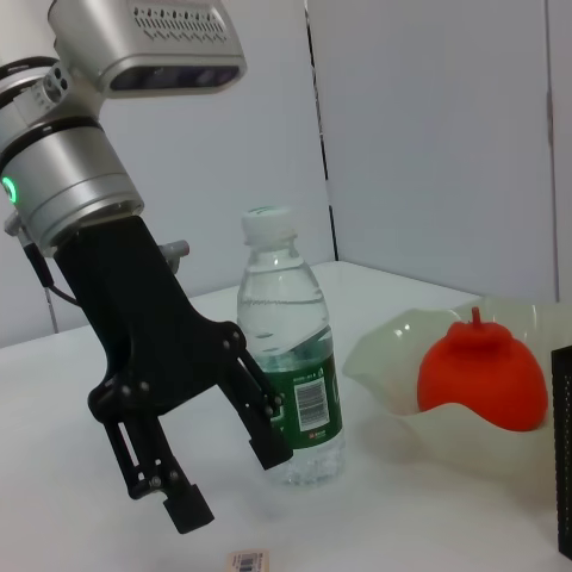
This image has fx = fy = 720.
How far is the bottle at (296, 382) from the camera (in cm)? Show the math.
Real size ≈ 17.8 cm
Edge pixels: (260, 208), (317, 481)
Apparent size = √((317 − 260)² + (481 − 208)²) = 279 px
Distance from the camera = focal length × real size ÷ apparent size = 720 × 17.8 ÷ 279 = 45.9 cm
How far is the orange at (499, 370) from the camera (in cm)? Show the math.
Real size ≈ 7.9 cm
Edge pixels: (426, 354), (543, 380)
Apparent size = √((543 − 426)² + (380 − 354)²) = 120 px
Distance from the camera = focal length × real size ÷ apparent size = 720 × 7.9 ÷ 120 = 47.4 cm
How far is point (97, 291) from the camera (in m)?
0.322
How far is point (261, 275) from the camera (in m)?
0.439
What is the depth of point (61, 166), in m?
0.324
